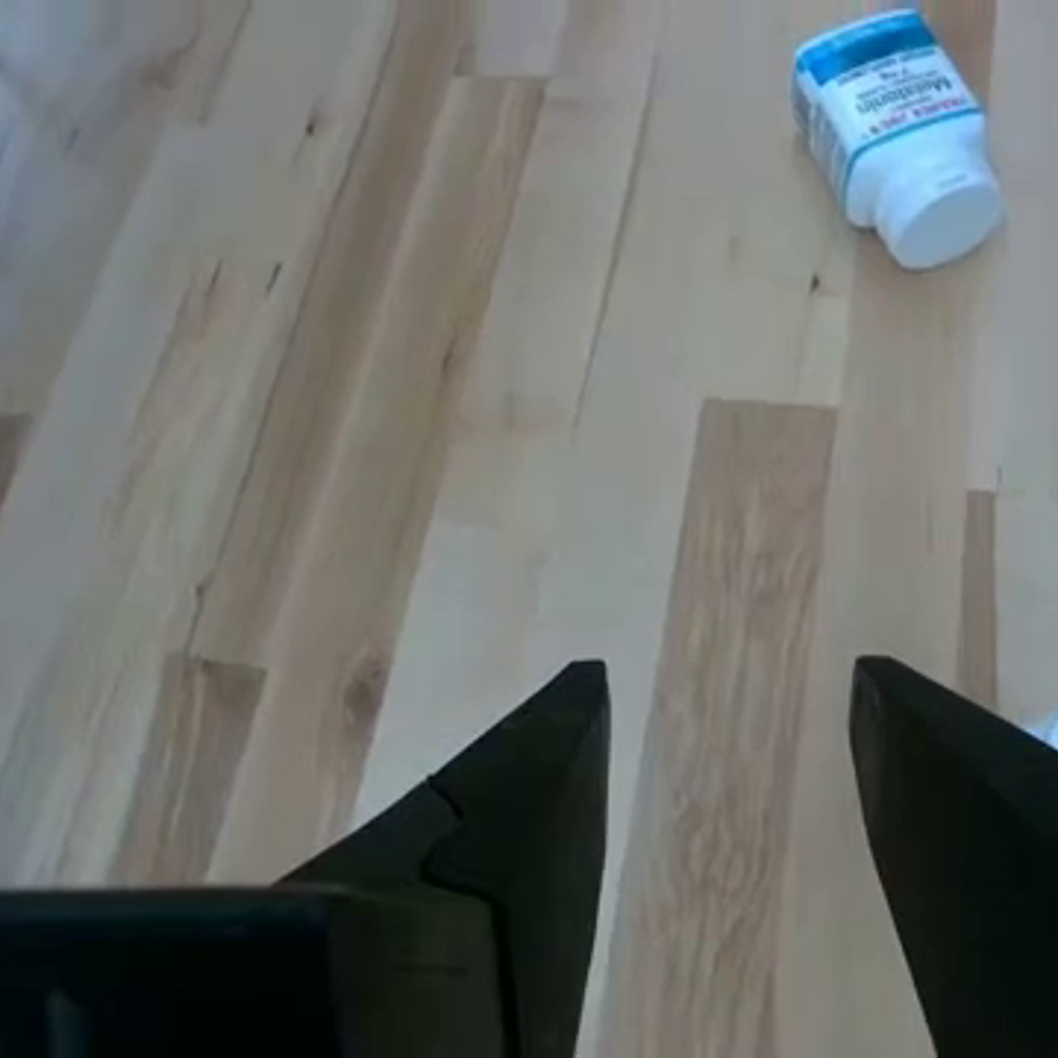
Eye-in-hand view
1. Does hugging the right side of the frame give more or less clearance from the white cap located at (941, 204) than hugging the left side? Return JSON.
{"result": "less"}
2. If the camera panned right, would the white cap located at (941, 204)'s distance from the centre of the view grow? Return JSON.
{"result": "no"}
